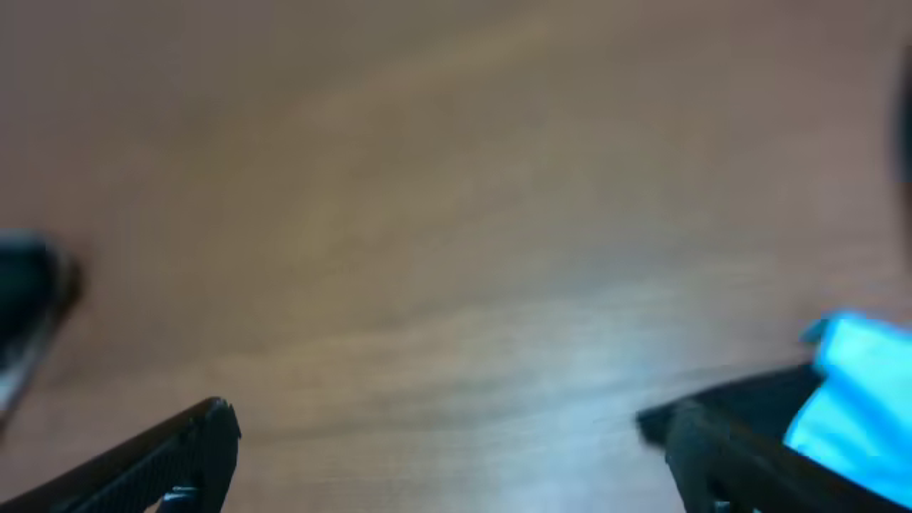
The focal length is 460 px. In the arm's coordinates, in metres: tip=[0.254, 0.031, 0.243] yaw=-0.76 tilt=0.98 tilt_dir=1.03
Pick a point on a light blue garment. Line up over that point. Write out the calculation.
Light blue garment: pixel (850, 429)
Where the gripper would land: (567, 487)
Offset right in the picture ~ 0.165 m
Offset up in the picture ~ 0.028 m
Picture right, in the arm's axes = (cos(yaw), sin(yaw)) = (cos(-0.76), sin(-0.76)) = (0.725, -0.689)
Picture up, in the arm's axes = (-sin(yaw), cos(yaw)) = (0.689, 0.725)
Move = offset right * picture right + offset up * picture up = 0.165 * (0.725, -0.689) + 0.028 * (0.689, 0.725) = (0.139, -0.093) m
Target = tip + move = (0.254, 0.031) + (0.139, -0.093) = (0.393, -0.062) m
Distance to move = sqrt(0.139**2 + (-0.093)**2) = 0.167 m
Lined up to begin with (within 0.02 m)? 0.167 >= 0.02, so no
